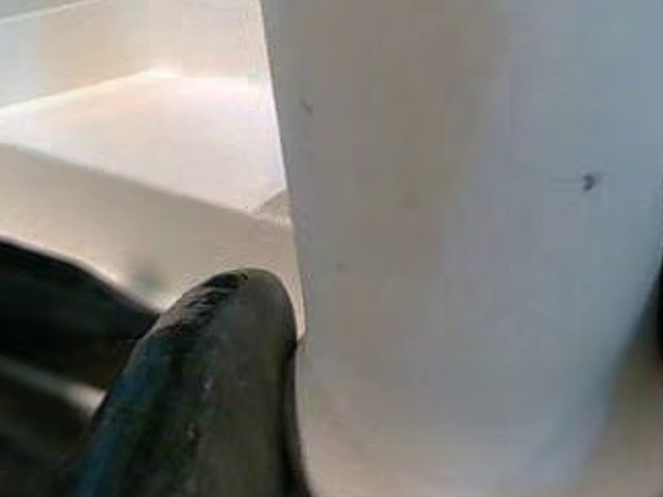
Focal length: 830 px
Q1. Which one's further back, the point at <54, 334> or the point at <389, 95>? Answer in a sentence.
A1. The point at <54, 334> is further.

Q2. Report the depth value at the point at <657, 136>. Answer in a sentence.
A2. It's roughly 0.070 m from the lens.

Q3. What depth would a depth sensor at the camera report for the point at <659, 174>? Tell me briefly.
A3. 0.073 m or so.

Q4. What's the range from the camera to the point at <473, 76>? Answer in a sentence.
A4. The depth is 0.062 m.

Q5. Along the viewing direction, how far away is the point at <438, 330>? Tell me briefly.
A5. About 0.074 m from the camera.

